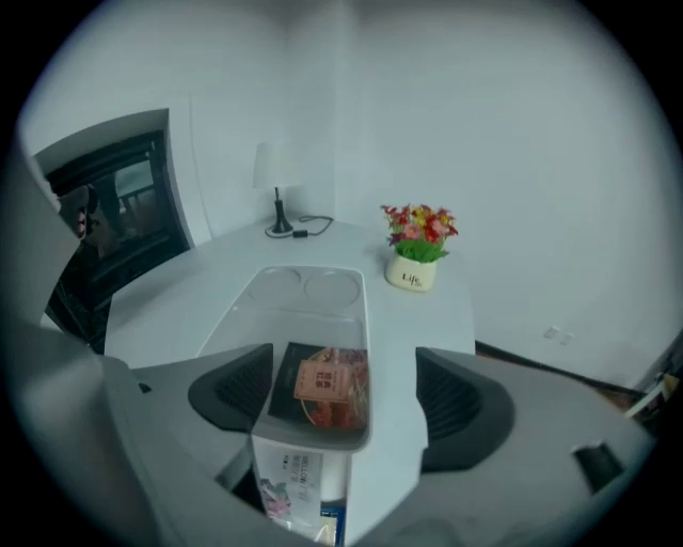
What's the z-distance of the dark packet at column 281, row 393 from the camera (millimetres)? roughly 123 mm
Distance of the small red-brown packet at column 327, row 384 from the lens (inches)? roughly 5.2 in
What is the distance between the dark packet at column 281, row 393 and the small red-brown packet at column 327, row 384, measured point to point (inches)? roughly 1.8 in
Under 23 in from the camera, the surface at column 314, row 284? yes
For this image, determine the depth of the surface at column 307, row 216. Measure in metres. roughly 0.889 m
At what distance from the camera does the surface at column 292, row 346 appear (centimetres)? roughly 16.7 cm
